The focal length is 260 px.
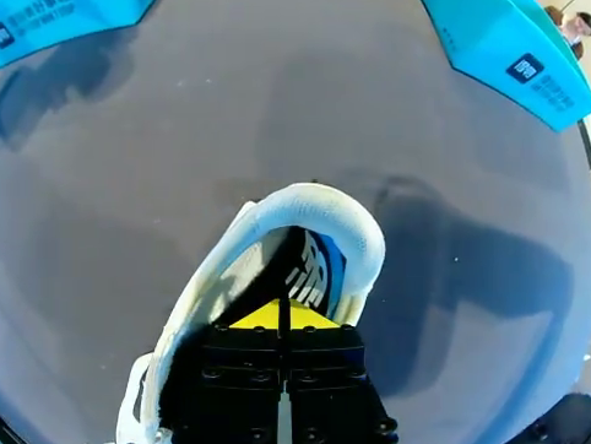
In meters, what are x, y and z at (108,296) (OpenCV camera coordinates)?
(-0.149, 0.063, 0.162)

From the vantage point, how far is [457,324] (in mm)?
207

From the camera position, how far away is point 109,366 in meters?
0.152

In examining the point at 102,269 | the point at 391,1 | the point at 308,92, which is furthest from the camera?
the point at 391,1

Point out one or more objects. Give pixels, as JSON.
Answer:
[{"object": "padded white collar", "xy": [335, 227]}]

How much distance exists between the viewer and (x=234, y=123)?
0.197 m

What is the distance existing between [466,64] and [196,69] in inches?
13.05

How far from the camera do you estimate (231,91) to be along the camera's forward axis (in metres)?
0.200

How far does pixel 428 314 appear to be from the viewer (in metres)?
0.203

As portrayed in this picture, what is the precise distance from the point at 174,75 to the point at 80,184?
13.4 cm

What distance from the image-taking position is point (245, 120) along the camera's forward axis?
19.9 cm

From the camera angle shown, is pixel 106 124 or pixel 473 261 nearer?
pixel 106 124

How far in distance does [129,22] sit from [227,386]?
0.354 meters

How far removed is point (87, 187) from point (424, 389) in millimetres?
367

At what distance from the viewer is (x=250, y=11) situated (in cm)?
21.8

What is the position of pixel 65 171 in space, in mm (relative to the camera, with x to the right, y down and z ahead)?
(-214, -44, 166)

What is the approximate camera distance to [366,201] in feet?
0.676
